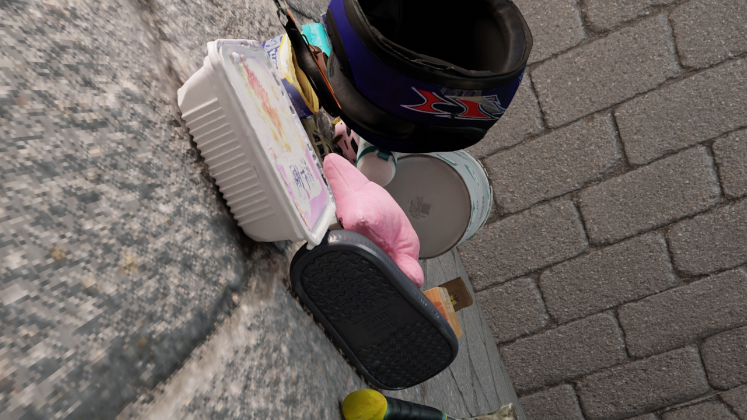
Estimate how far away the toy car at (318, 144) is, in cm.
70.3
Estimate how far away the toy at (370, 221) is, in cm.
63.6
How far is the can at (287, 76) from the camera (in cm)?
67.3
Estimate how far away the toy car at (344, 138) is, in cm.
93.8
